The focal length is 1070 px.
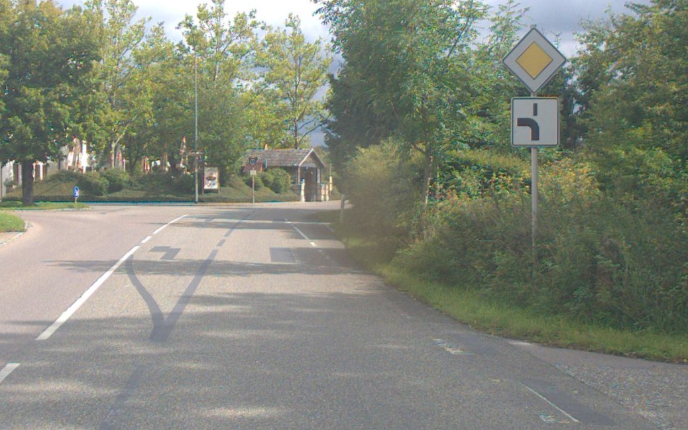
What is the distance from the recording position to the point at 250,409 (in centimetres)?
739

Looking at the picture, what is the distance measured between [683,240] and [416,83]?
6344 mm

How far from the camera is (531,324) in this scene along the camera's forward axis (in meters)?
11.9

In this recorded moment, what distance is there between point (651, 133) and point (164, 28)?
56.0 metres

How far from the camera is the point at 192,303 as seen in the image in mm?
14316

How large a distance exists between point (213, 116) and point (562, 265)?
193ft

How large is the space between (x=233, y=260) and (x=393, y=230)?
132 inches

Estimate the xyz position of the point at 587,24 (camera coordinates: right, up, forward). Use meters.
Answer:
(5.70, 4.26, 25.69)

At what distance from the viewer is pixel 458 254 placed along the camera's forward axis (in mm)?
16118

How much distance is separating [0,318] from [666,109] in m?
15.7

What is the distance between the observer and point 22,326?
452 inches

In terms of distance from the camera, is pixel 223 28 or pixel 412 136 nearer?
pixel 412 136

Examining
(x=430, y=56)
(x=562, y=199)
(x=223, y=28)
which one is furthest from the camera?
(x=223, y=28)

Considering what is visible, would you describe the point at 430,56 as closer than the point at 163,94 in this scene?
Yes

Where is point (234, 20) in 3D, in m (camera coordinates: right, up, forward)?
(-7.90, 13.49, 77.25)

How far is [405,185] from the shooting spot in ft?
65.2

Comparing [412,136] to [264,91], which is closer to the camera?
[412,136]

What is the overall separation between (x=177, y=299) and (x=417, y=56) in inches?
245

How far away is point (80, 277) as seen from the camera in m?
17.9

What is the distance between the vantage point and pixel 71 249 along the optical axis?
2487 centimetres

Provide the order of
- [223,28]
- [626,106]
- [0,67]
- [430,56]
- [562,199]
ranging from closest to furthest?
[562,199]
[430,56]
[626,106]
[0,67]
[223,28]

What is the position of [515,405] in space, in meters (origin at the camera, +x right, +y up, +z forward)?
(1.22, -1.30, 7.86)

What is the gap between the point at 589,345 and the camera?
11.1m
